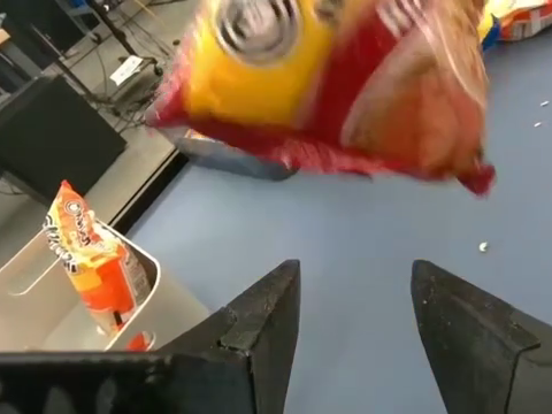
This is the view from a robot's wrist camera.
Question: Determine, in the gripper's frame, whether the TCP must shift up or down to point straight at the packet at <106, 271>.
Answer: Down

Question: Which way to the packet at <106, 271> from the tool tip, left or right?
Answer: Left

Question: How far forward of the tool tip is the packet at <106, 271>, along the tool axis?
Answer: 145 millimetres

